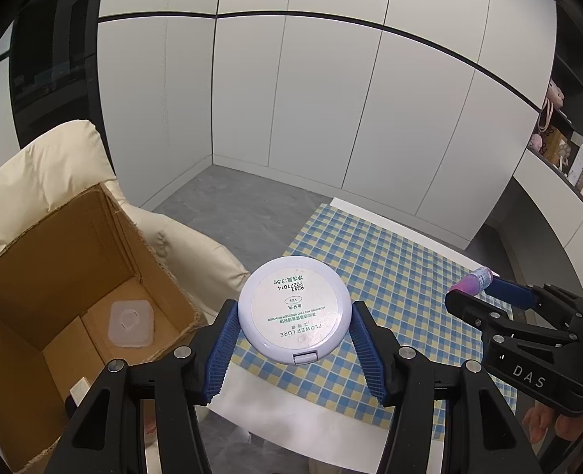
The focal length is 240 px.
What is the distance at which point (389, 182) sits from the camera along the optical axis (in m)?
1.23

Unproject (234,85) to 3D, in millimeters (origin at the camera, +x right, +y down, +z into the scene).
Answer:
(-333, -885, 1161)

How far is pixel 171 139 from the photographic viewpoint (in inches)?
43.68

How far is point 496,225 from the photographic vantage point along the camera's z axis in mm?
1556

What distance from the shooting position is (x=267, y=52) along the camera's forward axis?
0.98 meters

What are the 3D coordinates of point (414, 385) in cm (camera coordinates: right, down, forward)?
(3.7, 4.4, 5.4)

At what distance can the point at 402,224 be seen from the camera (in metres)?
1.36

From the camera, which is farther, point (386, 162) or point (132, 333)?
point (386, 162)

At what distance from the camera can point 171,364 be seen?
2.52 inches

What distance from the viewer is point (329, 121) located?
3.749ft

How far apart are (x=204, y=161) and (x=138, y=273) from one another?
1.28 metres

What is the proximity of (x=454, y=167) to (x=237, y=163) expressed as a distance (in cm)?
132.9

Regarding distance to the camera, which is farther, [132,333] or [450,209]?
[450,209]

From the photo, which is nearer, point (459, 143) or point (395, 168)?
point (459, 143)

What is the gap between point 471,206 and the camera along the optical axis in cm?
108.9

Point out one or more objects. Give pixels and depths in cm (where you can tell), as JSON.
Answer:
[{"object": "shelf", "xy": [560, 158]}, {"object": "cardboard box", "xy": [61, 286]}, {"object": "round white compact", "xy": [295, 308], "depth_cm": 11.0}, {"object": "cream armchair", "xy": [49, 169]}]

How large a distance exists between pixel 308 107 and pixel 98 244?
1155 mm

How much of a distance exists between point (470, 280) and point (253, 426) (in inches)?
11.67
